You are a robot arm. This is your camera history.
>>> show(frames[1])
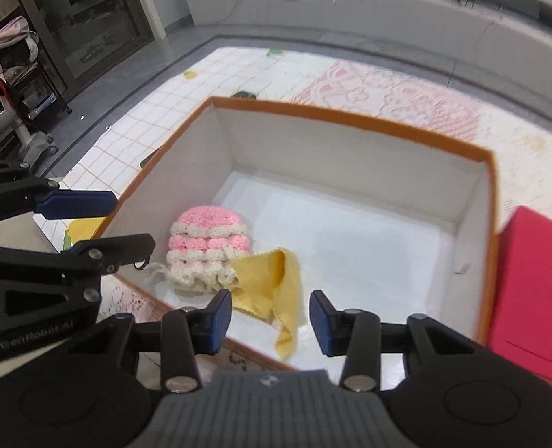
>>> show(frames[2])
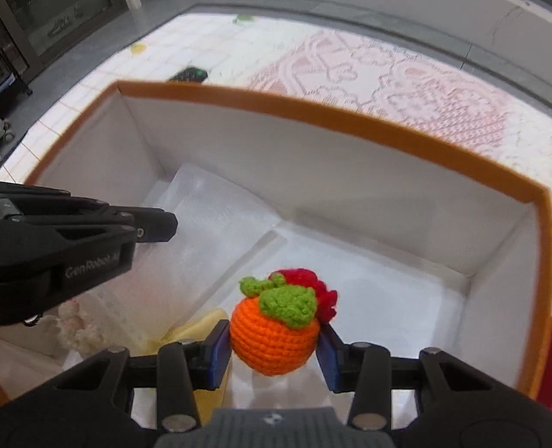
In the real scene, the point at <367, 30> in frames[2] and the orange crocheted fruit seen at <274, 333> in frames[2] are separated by 57.7 inches, point to point.
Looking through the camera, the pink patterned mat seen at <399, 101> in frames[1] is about 17.1 inches away.
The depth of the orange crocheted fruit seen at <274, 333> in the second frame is 4.4 inches.
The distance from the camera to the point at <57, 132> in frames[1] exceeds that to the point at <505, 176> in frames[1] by 47.2 inches.
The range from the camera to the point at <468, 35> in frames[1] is 41.8 inches.
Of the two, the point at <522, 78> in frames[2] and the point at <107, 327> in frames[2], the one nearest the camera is the point at <107, 327> in frames[2].
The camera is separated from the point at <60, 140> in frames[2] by 7.4 inches.
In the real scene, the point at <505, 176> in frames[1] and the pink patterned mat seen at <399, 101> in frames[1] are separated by 8.2 inches, point to point.
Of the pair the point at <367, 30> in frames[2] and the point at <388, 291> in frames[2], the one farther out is the point at <367, 30> in frames[2].
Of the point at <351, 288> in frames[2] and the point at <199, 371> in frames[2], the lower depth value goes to the point at <199, 371> in frames[2].
